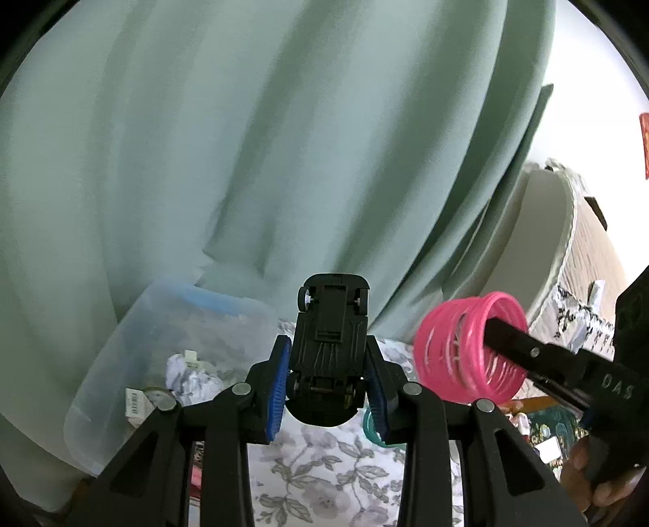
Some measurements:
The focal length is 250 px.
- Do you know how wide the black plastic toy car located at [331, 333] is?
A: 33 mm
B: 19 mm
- A
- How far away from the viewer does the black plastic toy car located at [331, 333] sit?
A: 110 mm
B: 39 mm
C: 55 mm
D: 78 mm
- A
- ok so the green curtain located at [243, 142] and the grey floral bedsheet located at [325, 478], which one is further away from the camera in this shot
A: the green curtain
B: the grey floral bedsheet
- A
